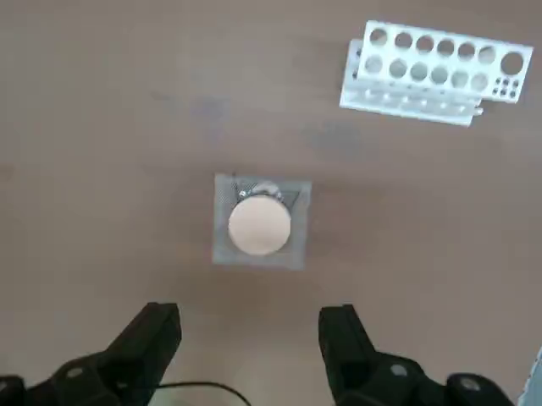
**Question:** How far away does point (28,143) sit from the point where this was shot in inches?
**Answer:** 21.0 in.

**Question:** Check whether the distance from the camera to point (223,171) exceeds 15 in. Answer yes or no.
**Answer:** Yes.

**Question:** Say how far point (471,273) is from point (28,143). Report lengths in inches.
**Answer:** 31.8 in.

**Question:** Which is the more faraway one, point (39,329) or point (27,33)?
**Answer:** Point (39,329).

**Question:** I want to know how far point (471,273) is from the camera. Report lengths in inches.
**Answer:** 23.8 in.

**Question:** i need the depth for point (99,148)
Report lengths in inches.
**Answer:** 21.1 in.

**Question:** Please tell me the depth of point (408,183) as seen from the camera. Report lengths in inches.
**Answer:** 22.0 in.

